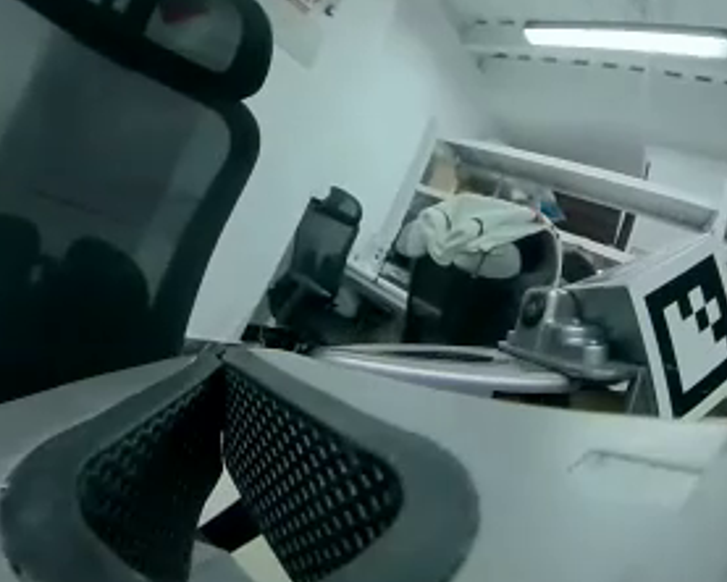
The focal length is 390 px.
Q: is point x=261, y=195 further away than 4 metres from cam
A: no
Q: Which object has the greater depth, point x=460, y=158 or point x=358, y=30?
A: point x=460, y=158
Q: I'm trying to tell which is farther from the camera, point x=274, y=79 or point x=61, y=137.
A: point x=274, y=79
Q: Given point x=392, y=195 and point x=140, y=334, return the one closer to the camera.
A: point x=140, y=334
Q: Calculate the distance from point x=460, y=158 to point x=358, y=30. No need to be exact.
A: 1.5 metres
